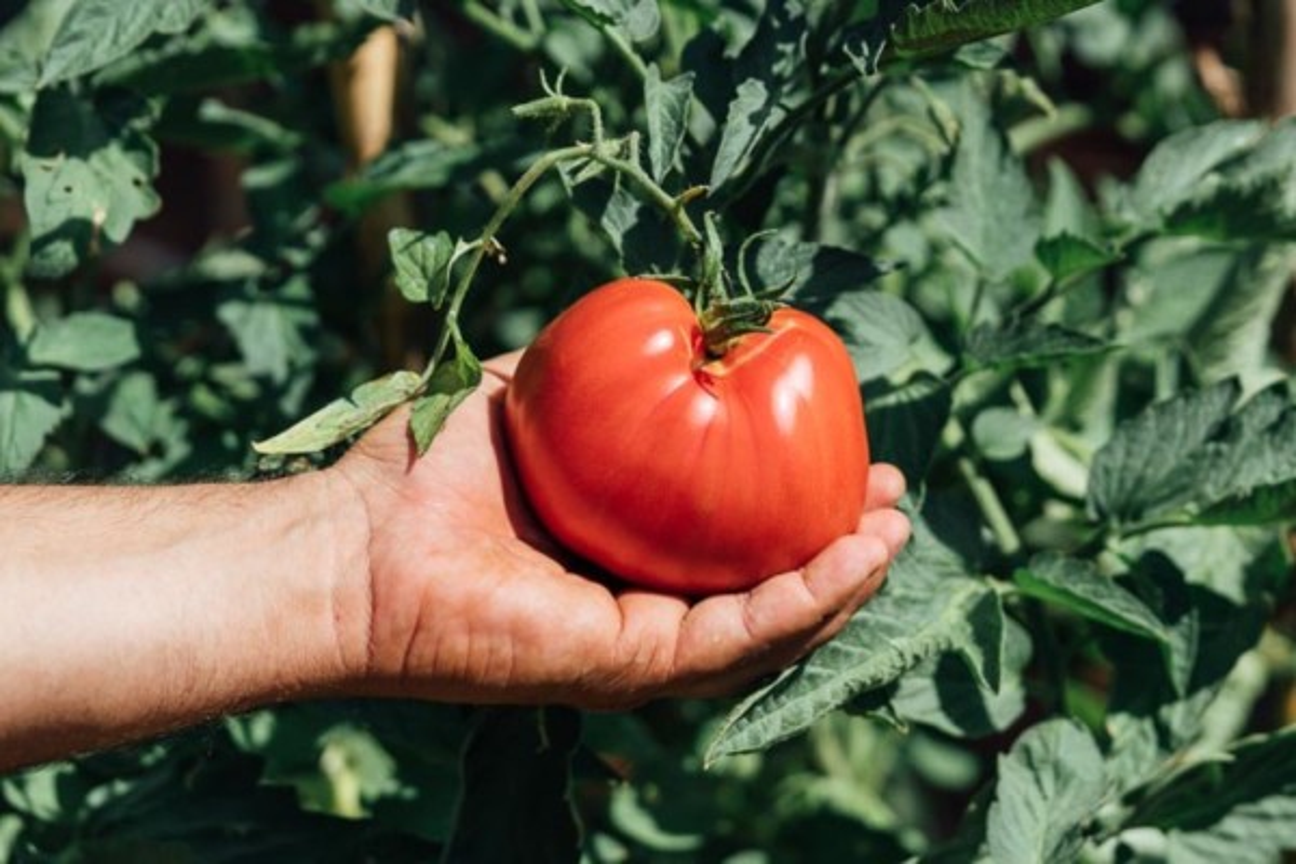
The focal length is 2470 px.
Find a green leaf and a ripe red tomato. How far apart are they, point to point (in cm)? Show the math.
Green leaf: at (878, 649), depth ≈ 69.1 cm
Ripe red tomato: at (687, 439), depth ≈ 67.4 cm
Offset in the image plane ≈ 7.9 cm
Depth offset = 69.1 - 67.4 = 1.7 cm
Straight-line distance = √(offset in the image plane² + depth offset²) = √(7.9² + 1.7²) = 8.1 cm
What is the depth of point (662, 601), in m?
0.70
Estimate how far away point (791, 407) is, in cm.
67.2
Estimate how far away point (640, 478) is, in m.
0.68
